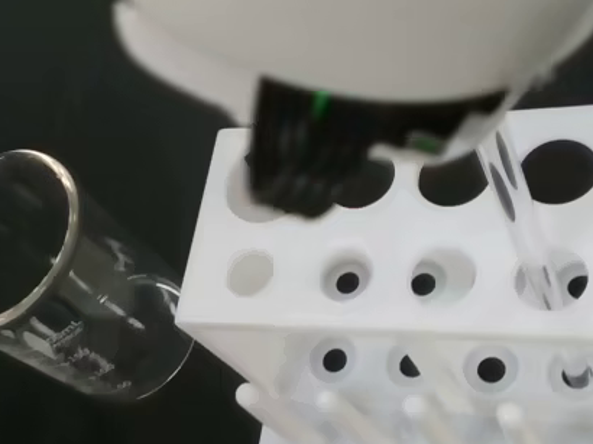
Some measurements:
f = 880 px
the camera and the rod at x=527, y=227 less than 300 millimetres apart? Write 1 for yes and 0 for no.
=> 1
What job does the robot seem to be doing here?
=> It seems to be handling lab glassware around a white test tube rack.
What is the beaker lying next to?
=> The beaker is lying next to the white rack with holes.
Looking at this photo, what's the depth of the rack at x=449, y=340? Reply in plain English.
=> Approximately 257 millimetres.
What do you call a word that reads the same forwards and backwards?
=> A word that reads the same both ways is called a palindrome.
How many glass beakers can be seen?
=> One beaker
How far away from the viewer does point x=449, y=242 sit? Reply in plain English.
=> I'd estimate 249 millimetres.
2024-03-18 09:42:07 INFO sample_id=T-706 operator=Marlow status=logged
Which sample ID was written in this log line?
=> T-706
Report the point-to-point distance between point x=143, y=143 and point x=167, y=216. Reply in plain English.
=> They're about 47 millimetres apart.
